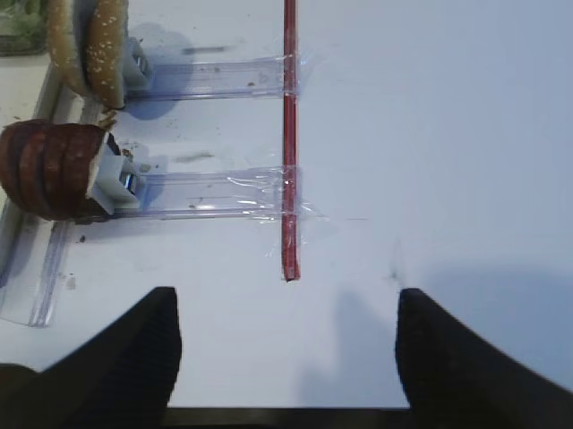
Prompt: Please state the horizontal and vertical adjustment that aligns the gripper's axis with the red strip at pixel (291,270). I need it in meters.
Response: 0.003 to the right, then 0.077 down

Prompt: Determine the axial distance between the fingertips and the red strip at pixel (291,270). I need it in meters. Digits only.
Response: 0.158

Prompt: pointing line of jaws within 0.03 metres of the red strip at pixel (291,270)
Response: no

